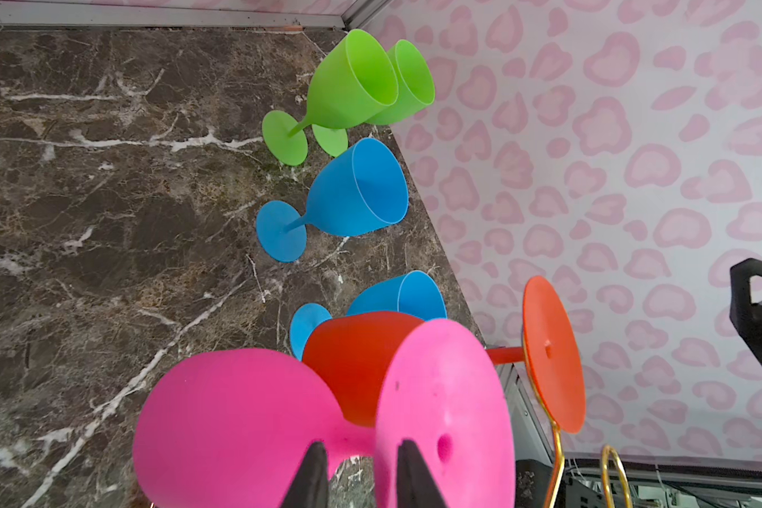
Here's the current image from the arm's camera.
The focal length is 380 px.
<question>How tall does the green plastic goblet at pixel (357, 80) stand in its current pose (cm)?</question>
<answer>I'd say 16.6 cm.</answer>
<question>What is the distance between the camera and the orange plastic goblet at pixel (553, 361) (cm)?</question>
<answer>Its depth is about 20.0 cm.</answer>
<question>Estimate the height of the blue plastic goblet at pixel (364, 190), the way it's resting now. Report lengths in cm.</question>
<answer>I'd say 16.7 cm.</answer>
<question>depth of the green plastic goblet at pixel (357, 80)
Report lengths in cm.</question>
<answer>38.6 cm from the camera.</answer>
